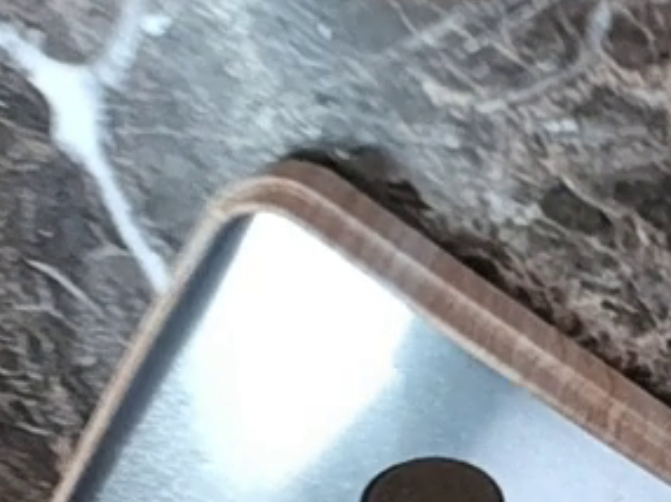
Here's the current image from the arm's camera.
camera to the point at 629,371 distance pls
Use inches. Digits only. 5
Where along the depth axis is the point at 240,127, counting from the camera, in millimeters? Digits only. 131
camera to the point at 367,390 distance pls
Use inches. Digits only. 6
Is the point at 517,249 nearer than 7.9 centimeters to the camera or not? no
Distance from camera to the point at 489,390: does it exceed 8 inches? no
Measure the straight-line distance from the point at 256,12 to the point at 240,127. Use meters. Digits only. 0.02
